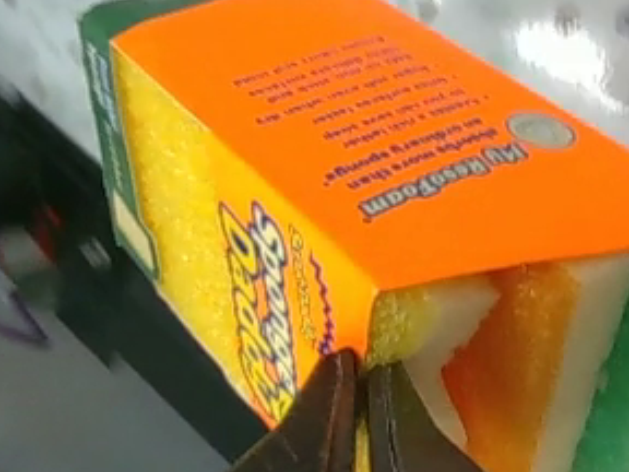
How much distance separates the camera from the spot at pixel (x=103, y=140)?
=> 0.21m
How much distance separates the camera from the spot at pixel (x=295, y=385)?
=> 0.16m
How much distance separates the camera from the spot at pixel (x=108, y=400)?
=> 0.60m
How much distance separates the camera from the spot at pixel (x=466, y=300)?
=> 0.13m
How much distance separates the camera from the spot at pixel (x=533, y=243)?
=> 0.13m
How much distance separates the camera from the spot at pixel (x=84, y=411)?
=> 0.63m
